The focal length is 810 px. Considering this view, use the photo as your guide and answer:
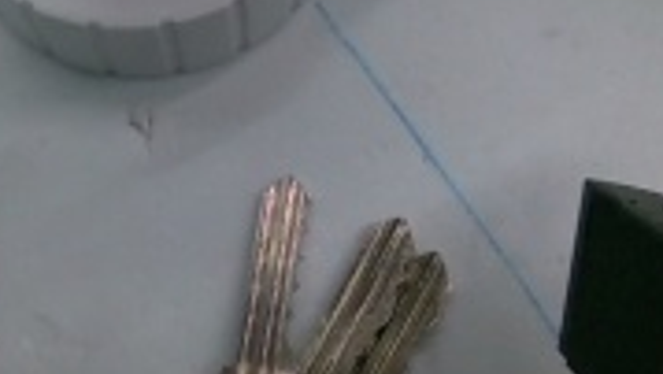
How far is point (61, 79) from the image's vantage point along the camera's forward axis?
0.12 metres

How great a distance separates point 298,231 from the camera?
0.381 ft

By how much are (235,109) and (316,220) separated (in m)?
0.02

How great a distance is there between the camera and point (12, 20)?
0.11 metres

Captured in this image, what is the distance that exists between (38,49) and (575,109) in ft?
0.26

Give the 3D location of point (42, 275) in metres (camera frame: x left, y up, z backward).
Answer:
(0.042, -0.013, -0.111)

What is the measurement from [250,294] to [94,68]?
0.04m

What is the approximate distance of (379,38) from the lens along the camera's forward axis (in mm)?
124

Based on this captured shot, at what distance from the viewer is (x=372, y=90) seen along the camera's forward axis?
0.12 m

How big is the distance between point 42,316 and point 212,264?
0.03 metres

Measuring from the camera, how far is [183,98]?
11.9cm

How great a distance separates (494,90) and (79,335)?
0.230ft

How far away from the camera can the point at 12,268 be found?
111mm

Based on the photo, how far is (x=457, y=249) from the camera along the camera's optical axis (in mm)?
118

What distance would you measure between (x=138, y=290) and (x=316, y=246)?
26 mm

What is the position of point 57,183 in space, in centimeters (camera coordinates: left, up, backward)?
(4.0, 0.1, -11.4)

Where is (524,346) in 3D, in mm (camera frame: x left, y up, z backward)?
(-26, -22, -116)

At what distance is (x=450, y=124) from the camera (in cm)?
12.2
